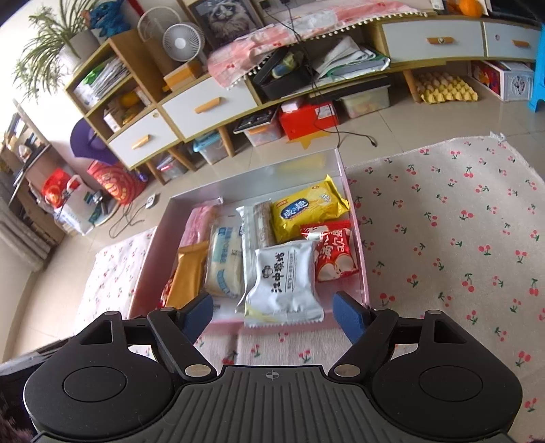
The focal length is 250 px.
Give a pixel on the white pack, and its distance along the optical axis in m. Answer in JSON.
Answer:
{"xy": [282, 283], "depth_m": 0.193}

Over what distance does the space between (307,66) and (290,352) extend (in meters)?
0.941

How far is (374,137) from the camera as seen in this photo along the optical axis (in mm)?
817

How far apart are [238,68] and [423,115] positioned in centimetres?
71.9

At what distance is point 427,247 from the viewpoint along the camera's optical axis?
8.18 inches

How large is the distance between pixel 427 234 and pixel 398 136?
71.5cm

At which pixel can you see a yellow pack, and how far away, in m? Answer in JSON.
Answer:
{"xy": [306, 209], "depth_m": 0.265}

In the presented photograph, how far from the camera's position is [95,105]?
2.750 ft

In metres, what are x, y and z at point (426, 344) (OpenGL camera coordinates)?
(0.046, -0.033, -0.061)

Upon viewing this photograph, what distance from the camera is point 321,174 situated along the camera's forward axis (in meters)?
0.307

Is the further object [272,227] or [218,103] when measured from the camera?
[218,103]

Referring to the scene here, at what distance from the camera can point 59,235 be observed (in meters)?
1.711

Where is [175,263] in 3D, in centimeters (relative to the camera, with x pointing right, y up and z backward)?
(-13.3, -3.9, -32.5)

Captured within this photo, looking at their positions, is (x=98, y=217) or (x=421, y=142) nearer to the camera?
(x=421, y=142)

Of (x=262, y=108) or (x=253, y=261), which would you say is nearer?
(x=253, y=261)

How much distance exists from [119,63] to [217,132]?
21.74 inches

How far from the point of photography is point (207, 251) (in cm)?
28.2

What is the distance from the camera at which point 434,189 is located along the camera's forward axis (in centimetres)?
24.0

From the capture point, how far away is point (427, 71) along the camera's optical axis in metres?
0.848
